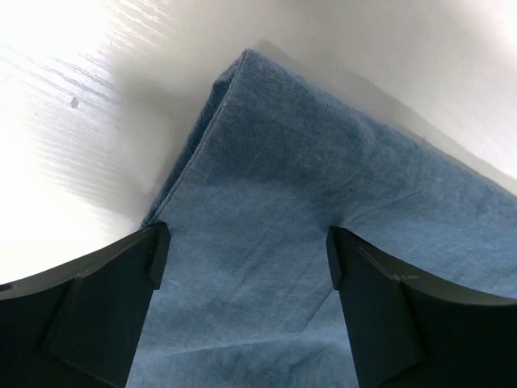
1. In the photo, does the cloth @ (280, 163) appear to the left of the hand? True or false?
false
